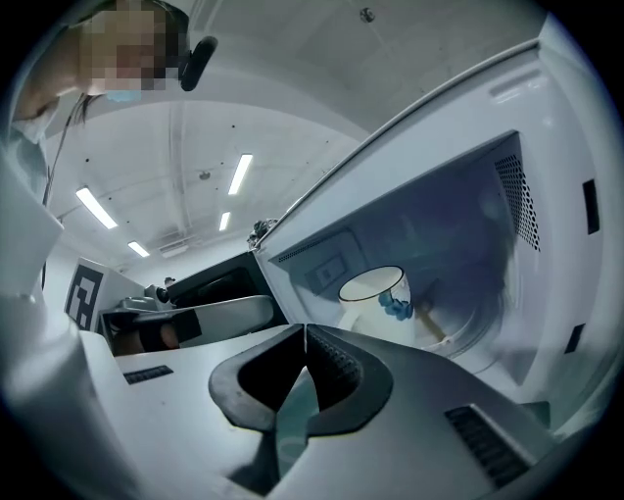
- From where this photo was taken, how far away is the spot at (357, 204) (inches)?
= 3.6
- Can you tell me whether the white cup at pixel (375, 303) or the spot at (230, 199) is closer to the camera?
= white cup at pixel (375, 303)
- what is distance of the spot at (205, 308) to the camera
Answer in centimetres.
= 8.4
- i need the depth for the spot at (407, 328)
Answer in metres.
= 0.133
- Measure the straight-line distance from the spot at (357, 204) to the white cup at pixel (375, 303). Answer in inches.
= 3.8
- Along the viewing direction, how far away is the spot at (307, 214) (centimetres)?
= 12.6
